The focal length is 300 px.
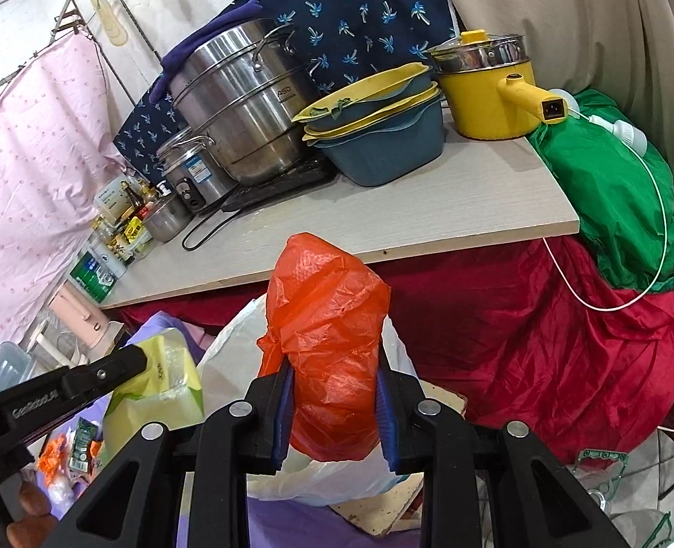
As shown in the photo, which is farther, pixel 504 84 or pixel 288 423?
pixel 504 84

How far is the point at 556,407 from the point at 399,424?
59.6 centimetres

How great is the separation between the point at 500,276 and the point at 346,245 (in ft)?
0.861

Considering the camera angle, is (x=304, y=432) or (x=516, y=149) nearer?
(x=304, y=432)

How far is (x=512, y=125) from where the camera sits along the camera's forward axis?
13.86 inches

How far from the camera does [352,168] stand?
0.423 metres

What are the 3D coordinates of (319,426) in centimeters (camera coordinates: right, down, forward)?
(-0.7, 5.8, 10.3)

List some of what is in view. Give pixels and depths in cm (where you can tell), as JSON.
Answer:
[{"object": "knotted orange plastic bag", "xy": [328, 336], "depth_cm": 9.9}, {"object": "green bag", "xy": [610, 182]}]

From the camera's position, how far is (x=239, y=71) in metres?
0.413

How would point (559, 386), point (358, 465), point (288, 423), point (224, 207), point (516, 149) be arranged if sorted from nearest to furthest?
point (288, 423)
point (358, 465)
point (516, 149)
point (559, 386)
point (224, 207)

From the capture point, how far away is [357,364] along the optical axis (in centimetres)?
10.3

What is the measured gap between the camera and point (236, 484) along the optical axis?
50mm

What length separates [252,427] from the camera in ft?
0.239

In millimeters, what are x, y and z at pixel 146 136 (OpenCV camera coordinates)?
(-805, -587, 971)

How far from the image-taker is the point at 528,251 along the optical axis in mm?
408

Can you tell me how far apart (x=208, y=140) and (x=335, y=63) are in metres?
0.457

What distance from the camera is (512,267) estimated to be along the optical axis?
1.331 feet

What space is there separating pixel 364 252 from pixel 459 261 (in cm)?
18.6
